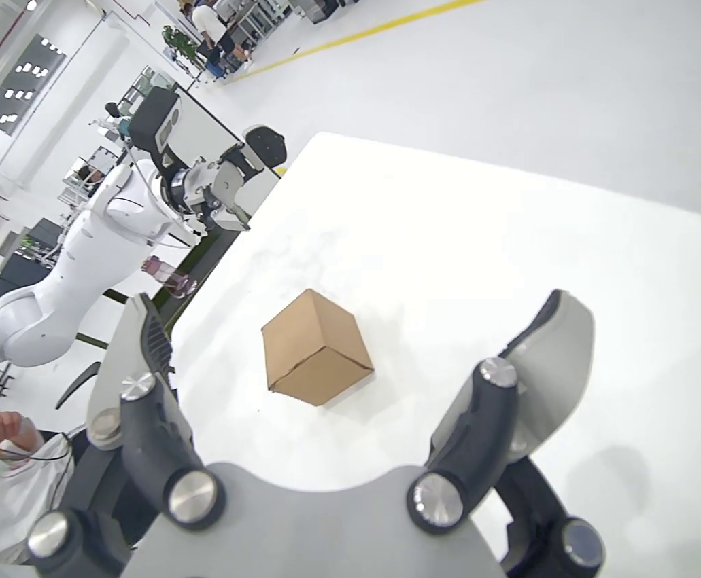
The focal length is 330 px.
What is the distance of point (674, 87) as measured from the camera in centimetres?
85.0

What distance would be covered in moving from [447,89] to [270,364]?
5.184 ft

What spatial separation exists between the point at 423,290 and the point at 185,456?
0.319m

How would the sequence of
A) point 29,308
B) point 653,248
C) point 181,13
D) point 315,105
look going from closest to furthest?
1. point 653,248
2. point 29,308
3. point 315,105
4. point 181,13

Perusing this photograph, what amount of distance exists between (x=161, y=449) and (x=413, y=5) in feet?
9.118

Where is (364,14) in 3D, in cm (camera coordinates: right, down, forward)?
(12.0, -225.2, 243.8)

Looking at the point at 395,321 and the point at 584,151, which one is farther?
the point at 584,151

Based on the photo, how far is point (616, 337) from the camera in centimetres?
23.4

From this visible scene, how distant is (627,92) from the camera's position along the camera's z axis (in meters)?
0.931

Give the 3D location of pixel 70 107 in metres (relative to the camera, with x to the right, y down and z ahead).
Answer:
(-4.395, -2.839, 4.415)

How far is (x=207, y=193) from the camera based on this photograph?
365 mm

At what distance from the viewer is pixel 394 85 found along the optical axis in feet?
5.624

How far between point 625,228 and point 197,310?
0.726 meters

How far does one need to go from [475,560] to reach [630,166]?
3.792ft

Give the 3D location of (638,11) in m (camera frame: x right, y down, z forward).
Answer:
(1.032, -0.983, 1.013)

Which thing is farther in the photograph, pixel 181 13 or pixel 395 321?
pixel 181 13

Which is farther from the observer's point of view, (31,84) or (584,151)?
(31,84)

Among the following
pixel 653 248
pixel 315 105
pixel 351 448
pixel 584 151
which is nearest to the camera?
pixel 653 248

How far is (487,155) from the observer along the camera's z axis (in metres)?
1.154

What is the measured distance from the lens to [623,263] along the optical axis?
0.249 meters

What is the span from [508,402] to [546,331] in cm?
2.4

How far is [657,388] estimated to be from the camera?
0.207m

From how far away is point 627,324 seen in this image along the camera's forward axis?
23.3 centimetres
